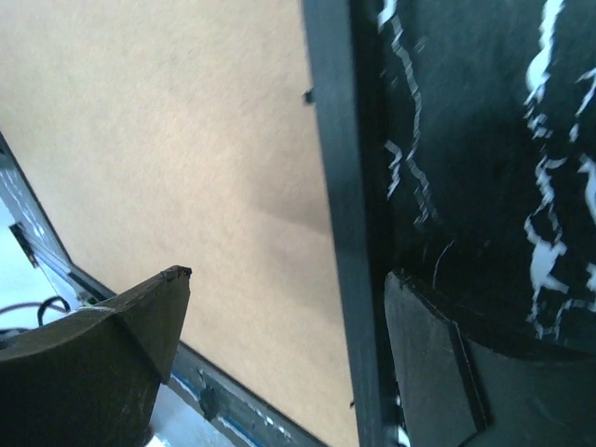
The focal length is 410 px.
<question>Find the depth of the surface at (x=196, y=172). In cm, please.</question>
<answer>21.0 centimetres</answer>
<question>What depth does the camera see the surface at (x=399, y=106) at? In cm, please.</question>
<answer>11.8 centimetres</answer>
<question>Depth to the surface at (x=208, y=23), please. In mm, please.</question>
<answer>151 millimetres</answer>
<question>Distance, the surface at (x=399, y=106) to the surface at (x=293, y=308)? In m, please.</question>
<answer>0.129 metres</answer>
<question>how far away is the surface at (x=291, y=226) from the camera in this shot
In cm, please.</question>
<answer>17.9 centimetres</answer>
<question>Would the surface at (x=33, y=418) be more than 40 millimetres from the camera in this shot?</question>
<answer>Yep</answer>
